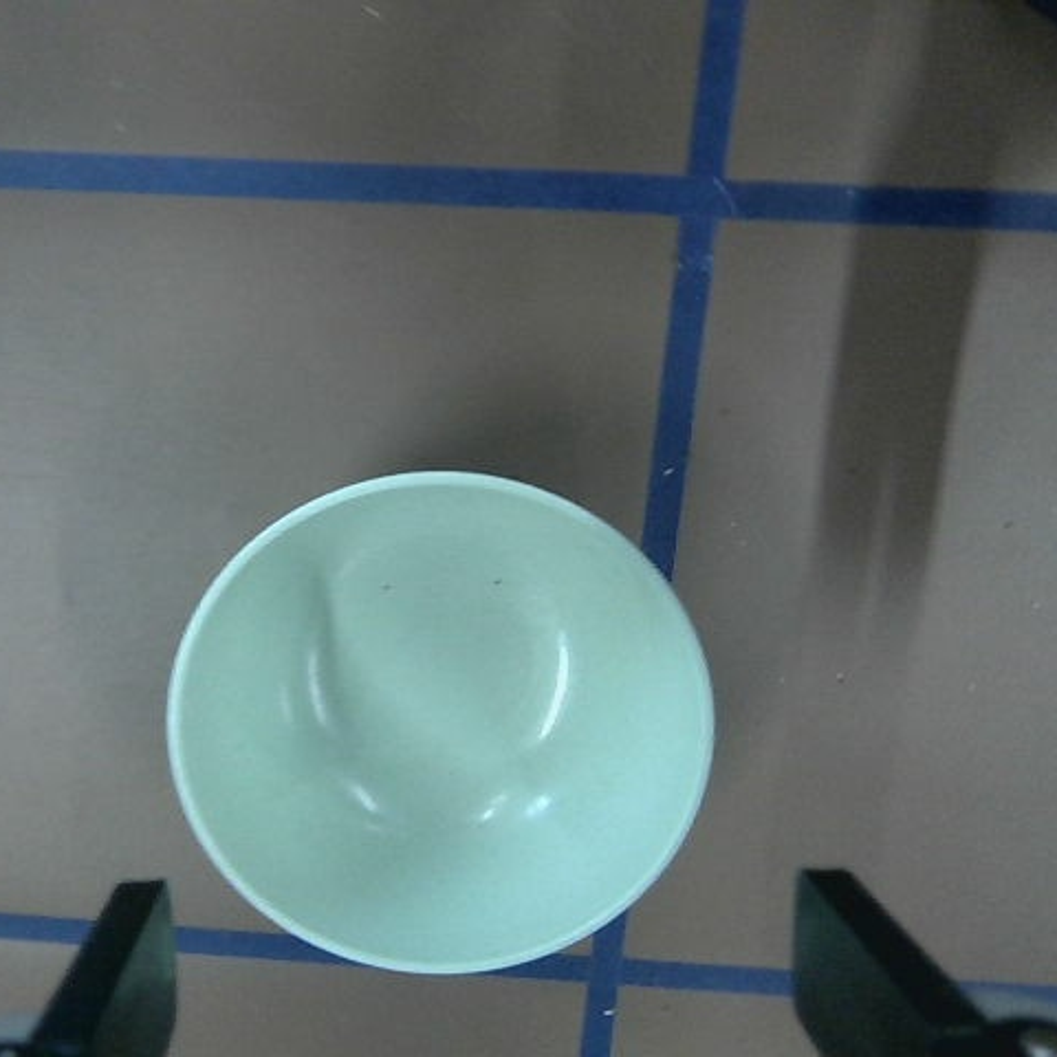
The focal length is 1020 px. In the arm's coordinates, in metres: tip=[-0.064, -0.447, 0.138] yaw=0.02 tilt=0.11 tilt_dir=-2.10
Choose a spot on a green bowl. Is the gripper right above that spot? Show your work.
Green bowl: at (443, 714)
Spot straight below the gripper: (472, 633)
Gap right in the picture: about -0.009 m
Gap up in the picture: about -0.026 m
Picture right, in the arm's axes = (cos(yaw), sin(yaw)) = (cos(0.02), sin(0.02)) = (1.000, 0.020)
Picture up, in the arm's axes = (-sin(yaw), cos(yaw)) = (-0.020, 1.000)
Move = gap right * picture right + gap up * picture up = -0.009 * (1.000, 0.020) + (-0.026) * (-0.020, 1.000) = (-0.008, -0.026) m
Goal = tip + move = (-0.064, -0.447) + (-0.008, -0.026) = (-0.072, -0.473) m
Length of the move = sqrt((-0.008)^2 + (-0.026)^2) = 0.027 m
Lined up (within 0.02 m)? 0.027 >= 0.02, so no
